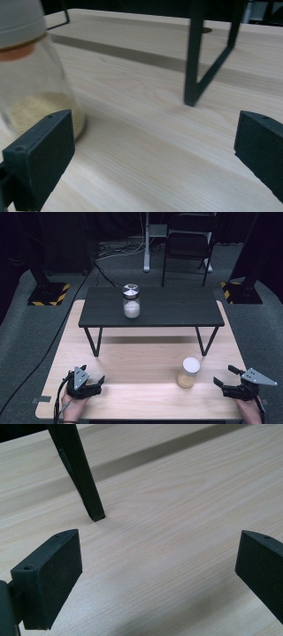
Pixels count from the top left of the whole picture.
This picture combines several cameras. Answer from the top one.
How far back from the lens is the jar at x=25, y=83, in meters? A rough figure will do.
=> 0.16 meters.
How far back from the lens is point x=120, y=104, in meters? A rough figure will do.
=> 0.25 meters.
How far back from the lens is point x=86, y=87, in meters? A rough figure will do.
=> 0.30 meters.
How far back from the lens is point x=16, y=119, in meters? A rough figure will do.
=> 0.17 meters.
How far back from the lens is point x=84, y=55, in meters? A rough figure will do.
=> 0.41 meters.
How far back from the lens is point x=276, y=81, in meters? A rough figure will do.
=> 0.28 meters.
